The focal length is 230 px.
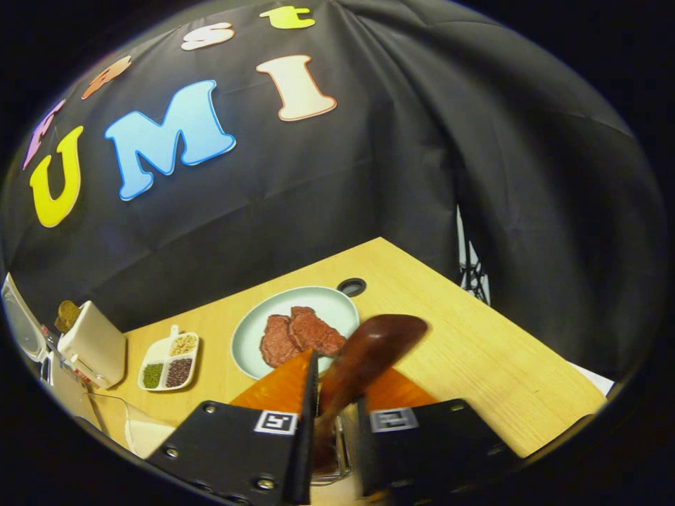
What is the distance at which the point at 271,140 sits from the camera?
49.1cm

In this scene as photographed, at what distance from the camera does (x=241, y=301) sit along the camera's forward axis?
1.438 feet

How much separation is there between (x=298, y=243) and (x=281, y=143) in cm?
30.2

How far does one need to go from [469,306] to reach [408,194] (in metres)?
0.417

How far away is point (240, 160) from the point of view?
48.1 centimetres

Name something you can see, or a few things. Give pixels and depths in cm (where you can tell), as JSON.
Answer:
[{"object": "wooden spoon", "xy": [365, 362]}, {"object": "wire holder", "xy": [337, 450]}, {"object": "plate", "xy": [246, 336], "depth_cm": 31.6}]

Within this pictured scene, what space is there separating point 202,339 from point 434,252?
654 mm

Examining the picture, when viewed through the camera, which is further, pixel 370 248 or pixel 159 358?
pixel 370 248

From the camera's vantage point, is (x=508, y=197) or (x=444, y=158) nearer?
(x=508, y=197)

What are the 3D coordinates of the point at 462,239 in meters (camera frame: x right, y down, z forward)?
(0.411, -0.050, 0.665)

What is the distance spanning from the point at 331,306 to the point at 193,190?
45.5cm

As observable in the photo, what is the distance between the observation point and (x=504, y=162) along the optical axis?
396mm

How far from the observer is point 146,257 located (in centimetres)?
44.3

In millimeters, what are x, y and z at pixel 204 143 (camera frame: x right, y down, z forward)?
(-329, -316, 433)

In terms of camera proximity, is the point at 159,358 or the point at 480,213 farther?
the point at 480,213

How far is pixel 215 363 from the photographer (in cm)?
28.2

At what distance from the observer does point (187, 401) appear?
0.677ft

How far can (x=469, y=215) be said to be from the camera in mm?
569
